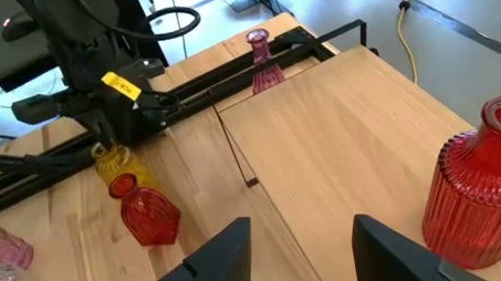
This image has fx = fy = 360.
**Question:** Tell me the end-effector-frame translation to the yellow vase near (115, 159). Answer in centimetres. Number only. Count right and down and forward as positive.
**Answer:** -21.9, 10.2, 36.1

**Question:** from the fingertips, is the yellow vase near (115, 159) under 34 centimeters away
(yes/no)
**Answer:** no

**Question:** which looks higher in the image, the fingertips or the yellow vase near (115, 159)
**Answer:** the yellow vase near (115, 159)

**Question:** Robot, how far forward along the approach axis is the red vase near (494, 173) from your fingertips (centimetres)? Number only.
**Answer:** 8.5

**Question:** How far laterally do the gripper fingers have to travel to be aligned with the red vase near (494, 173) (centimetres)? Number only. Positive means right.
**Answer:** 11.2

